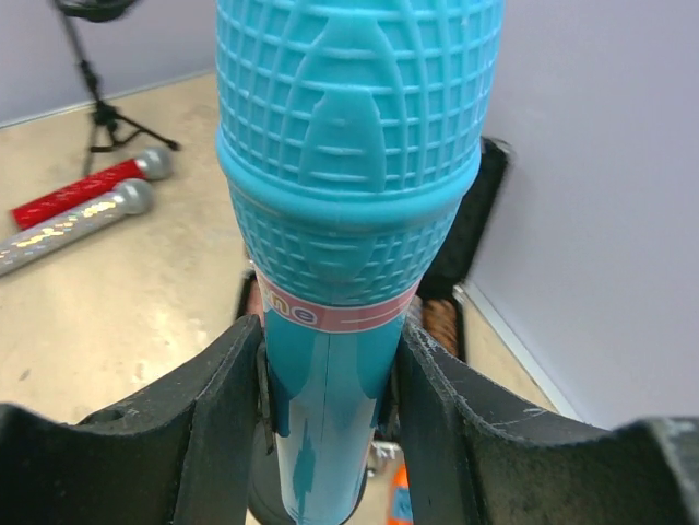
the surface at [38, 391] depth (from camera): 544 mm.
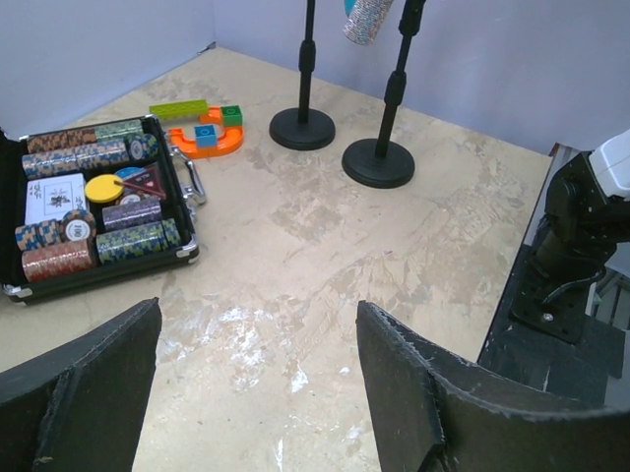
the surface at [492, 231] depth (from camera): 586 mm.
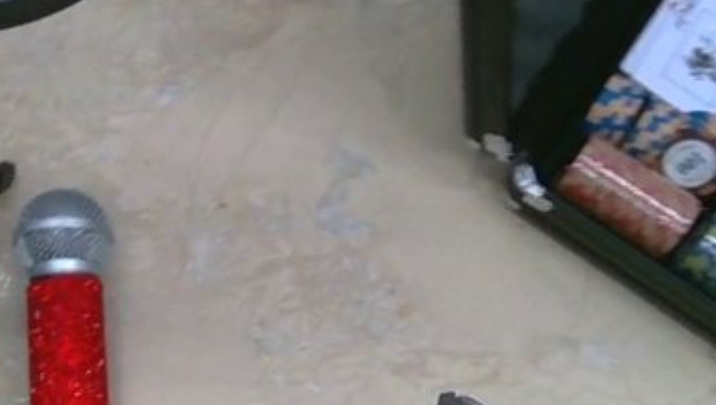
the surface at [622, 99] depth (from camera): 508 mm.
